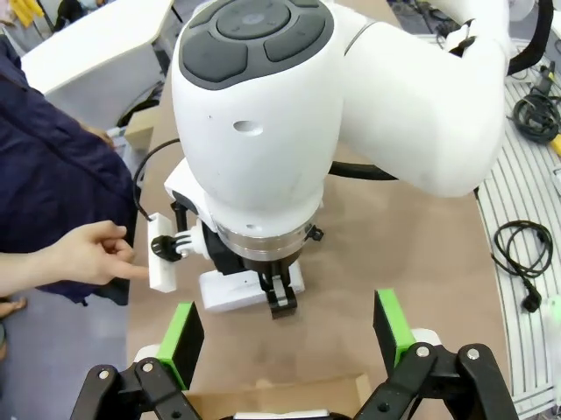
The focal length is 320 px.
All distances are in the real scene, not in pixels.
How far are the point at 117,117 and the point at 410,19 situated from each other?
232.7 centimetres

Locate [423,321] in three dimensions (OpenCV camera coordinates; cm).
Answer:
(19.8, 15.1, 40.6)

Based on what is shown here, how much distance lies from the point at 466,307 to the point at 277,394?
30.0 cm

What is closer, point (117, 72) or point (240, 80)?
point (240, 80)

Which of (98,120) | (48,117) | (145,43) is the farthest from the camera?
(98,120)

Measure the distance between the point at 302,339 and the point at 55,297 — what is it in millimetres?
1860

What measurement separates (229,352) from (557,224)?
72.9 centimetres

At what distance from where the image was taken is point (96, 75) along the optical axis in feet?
7.867

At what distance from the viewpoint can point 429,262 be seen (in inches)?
17.22

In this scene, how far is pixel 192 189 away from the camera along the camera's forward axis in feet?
0.811

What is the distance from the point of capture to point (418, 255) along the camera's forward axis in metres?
0.445

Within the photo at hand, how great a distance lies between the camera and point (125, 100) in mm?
2139

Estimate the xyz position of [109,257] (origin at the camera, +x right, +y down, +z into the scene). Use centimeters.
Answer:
(-21.9, 5.3, 35.7)

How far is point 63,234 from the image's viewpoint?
489 millimetres

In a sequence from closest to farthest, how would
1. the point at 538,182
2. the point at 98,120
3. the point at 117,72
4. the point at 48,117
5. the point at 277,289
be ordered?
the point at 277,289 → the point at 48,117 → the point at 538,182 → the point at 98,120 → the point at 117,72

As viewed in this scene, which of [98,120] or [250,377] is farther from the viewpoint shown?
[98,120]

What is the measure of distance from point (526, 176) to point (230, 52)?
2.509 feet

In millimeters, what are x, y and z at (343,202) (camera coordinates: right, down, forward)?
(94, -20, 499)

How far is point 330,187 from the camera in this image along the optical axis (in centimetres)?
51.4

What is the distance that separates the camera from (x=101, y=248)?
0.356 meters

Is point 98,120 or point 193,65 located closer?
point 193,65

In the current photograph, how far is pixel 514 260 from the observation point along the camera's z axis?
1.725ft

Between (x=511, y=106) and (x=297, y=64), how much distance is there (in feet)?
2.857
